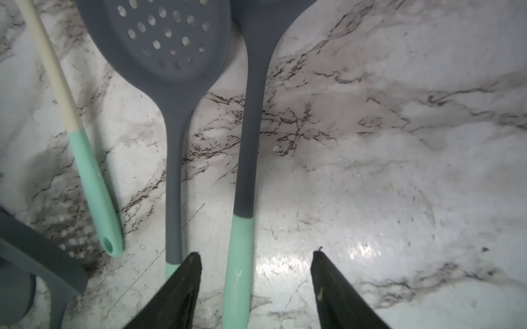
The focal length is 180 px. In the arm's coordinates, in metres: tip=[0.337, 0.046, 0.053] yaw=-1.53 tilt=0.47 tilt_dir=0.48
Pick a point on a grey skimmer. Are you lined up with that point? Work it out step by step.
Grey skimmer: pixel (174, 121)
Spot straight below the gripper: (271, 228)
Error right in the picture ≈ -0.070 m
Error up in the picture ≈ 0.076 m
Picture right, in the arm's axes = (cos(yaw), sin(yaw)) = (cos(-1.53), sin(-1.53)) = (0.041, -0.999)
Picture up, in the arm's axes = (-sin(yaw), cos(yaw)) = (0.999, 0.041)
Move = error right × picture right + error up × picture up = -0.070 × (0.041, -0.999) + 0.076 × (0.999, 0.041) = (0.073, 0.073) m
Goal = tip + move = (0.337, 0.046) + (0.073, 0.073) = (0.410, 0.119) m
Distance to move = √(0.073² + 0.073²) = 0.103 m
Lined up (within 0.02 m)? 0.103 ≥ 0.02, so no
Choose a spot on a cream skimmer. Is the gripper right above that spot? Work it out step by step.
Cream skimmer: pixel (94, 185)
Spot straight below the gripper: (271, 228)
Error right in the picture ≈ -0.151 m
Error up in the picture ≈ 0.027 m
Picture right, in the arm's axes = (cos(yaw), sin(yaw)) = (cos(-1.53), sin(-1.53)) = (0.041, -0.999)
Picture up, in the arm's axes = (-sin(yaw), cos(yaw)) = (0.999, 0.041)
Move = error right × picture right + error up × picture up = -0.151 × (0.041, -0.999) + 0.027 × (0.999, 0.041) = (0.021, 0.152) m
Goal = tip + move = (0.337, 0.046) + (0.021, 0.152) = (0.358, 0.198) m
Distance to move = √(0.021² + 0.152²) = 0.153 m
Lined up (within 0.02 m)? 0.153 ≥ 0.02, so no
